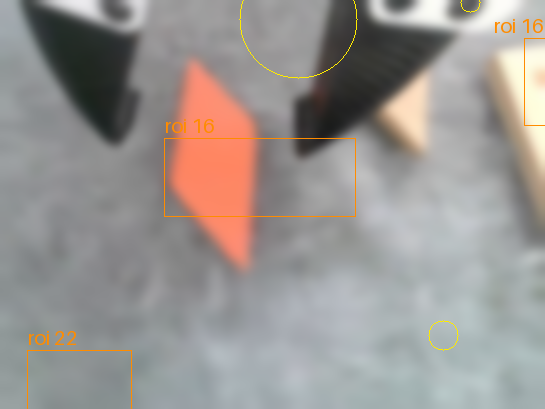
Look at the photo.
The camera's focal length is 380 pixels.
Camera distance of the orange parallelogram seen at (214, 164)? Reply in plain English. Somewhere near 0.136 m.
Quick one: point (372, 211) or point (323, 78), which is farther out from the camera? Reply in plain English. Point (372, 211) is the more distant one.
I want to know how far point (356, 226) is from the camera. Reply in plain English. Maybe 0.130 m.
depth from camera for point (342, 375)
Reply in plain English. 0.118 m or so.
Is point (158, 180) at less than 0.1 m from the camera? nope
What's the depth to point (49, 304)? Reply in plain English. The depth is 0.124 m.
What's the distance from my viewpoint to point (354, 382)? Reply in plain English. Maybe 0.117 m.
